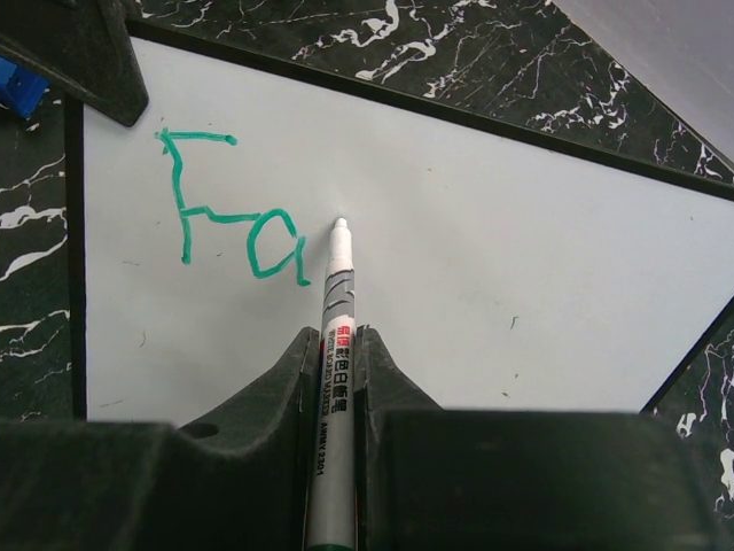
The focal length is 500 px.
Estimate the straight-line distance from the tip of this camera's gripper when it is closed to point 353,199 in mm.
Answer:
66

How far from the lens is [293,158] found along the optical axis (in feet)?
0.599

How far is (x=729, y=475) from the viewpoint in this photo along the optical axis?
40.0cm

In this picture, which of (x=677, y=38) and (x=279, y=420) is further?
(x=677, y=38)

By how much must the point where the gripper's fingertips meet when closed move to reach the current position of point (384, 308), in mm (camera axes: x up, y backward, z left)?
(5, -72, -16)

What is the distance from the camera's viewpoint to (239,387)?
9.33 inches

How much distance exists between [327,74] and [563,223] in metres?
0.114

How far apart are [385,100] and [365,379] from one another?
0.110 metres

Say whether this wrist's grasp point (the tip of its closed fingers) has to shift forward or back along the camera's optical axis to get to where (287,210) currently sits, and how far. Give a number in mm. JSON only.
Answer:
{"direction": "forward", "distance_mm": 44}

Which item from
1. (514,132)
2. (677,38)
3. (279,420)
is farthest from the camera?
(677,38)

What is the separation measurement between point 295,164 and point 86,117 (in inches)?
2.82

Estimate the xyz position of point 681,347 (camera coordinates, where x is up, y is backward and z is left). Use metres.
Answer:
(-0.037, -0.253, -0.161)

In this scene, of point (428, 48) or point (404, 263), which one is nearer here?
point (404, 263)

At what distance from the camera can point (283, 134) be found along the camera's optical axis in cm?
17.8

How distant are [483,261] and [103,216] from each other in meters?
0.153

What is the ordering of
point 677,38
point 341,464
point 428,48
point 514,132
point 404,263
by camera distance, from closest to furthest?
1. point 341,464
2. point 514,132
3. point 404,263
4. point 428,48
5. point 677,38

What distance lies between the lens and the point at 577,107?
484 mm

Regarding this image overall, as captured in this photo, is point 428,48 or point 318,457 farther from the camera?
point 428,48

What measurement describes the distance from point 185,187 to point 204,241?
23 mm

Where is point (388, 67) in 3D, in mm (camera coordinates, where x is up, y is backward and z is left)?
(178, -425, -18)

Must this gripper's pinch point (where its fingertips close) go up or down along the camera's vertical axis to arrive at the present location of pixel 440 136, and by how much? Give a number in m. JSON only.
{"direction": "up", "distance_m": 0.071}

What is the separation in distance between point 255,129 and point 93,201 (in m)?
0.066

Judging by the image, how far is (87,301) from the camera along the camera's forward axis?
0.204 metres

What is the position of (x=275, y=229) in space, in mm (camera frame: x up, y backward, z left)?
(18, -196, 36)

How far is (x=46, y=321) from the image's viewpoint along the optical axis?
0.935ft

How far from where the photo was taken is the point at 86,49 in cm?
14.7

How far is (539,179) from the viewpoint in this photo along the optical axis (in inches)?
7.81
